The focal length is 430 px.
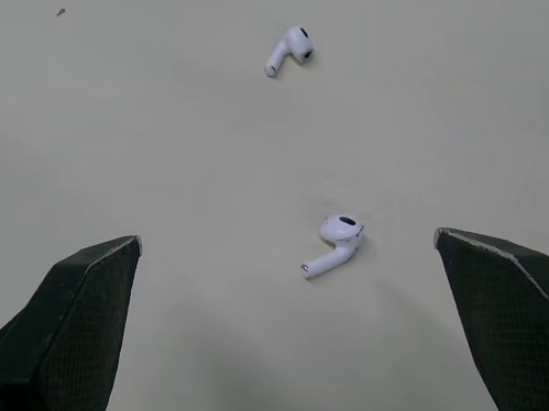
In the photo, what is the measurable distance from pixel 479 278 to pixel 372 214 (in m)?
0.10

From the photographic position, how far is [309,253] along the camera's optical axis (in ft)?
0.57

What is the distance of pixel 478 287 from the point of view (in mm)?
87

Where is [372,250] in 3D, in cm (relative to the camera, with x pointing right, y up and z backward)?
(3.9, -1.8, -17.5)

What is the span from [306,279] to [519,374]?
9.8cm

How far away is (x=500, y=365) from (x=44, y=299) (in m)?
0.08

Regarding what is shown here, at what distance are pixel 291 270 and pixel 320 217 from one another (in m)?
0.03

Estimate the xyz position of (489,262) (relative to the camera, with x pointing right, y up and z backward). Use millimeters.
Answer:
(41, -11, -83)

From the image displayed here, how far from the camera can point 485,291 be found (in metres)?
0.08

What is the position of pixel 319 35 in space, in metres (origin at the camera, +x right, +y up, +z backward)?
(0.024, 0.093, -0.234)

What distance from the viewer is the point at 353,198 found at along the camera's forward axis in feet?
0.61

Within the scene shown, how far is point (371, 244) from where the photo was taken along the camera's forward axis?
0.18m

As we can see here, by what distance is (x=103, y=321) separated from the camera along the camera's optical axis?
7.7cm

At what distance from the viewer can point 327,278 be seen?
168 millimetres

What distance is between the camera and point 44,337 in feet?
0.19

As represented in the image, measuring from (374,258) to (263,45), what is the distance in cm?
12.9

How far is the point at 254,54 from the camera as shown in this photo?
0.23 meters
